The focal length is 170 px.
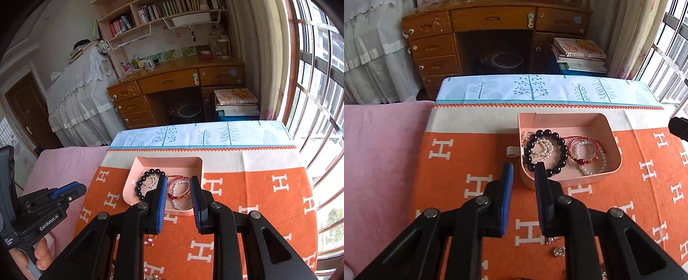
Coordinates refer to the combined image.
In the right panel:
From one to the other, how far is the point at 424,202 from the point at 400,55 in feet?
3.750

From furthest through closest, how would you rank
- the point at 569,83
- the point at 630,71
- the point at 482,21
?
1. the point at 482,21
2. the point at 630,71
3. the point at 569,83

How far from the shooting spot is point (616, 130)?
343 millimetres

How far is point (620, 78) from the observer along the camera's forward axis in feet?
2.079

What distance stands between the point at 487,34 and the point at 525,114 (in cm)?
111.2

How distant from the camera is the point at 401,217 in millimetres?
345

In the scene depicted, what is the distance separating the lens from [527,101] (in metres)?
0.388

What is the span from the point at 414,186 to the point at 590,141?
351 mm

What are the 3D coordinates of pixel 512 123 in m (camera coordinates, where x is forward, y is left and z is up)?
(0.352, 0.007, 0.035)

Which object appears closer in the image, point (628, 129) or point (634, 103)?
point (628, 129)

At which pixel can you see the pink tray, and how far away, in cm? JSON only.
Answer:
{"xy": [618, 152], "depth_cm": 26.5}

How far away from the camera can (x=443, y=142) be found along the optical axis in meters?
0.322

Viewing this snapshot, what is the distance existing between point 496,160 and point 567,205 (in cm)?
23.8

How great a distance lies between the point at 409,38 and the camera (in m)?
0.798

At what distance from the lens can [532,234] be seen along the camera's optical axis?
9.43 inches

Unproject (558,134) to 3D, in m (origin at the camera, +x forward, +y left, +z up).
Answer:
(0.321, -0.081, 0.011)

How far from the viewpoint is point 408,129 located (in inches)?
18.98

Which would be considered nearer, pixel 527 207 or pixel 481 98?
pixel 527 207
